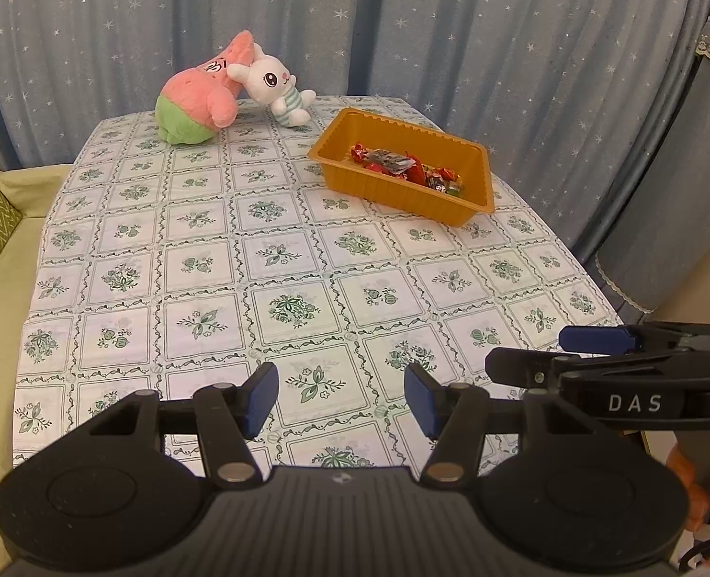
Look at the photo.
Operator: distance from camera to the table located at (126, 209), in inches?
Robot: About 17.1 in
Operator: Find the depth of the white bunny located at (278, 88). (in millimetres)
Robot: About 575 mm
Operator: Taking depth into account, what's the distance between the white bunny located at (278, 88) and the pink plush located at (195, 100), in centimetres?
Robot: About 15.9 cm
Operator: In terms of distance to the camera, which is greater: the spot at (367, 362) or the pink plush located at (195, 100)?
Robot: The pink plush located at (195, 100)
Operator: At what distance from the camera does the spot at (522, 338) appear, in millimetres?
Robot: About 399 mm
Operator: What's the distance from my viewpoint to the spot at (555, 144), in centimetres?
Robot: About 109.9 cm
